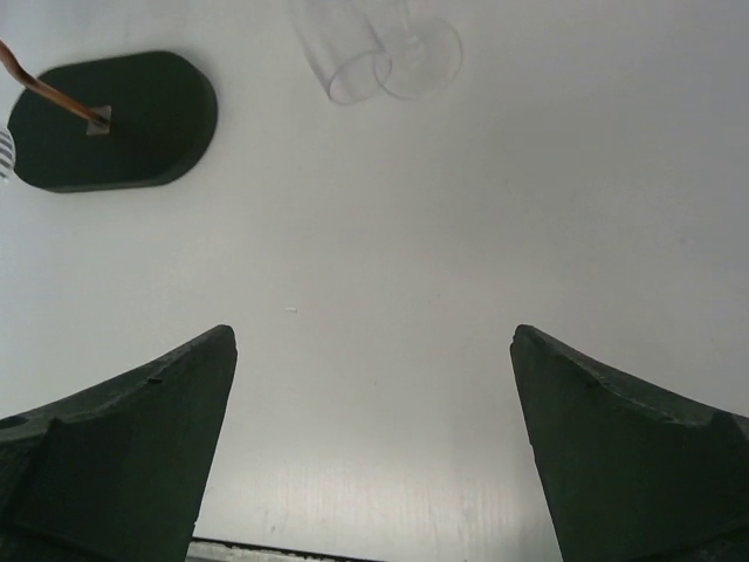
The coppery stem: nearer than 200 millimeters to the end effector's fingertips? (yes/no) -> no
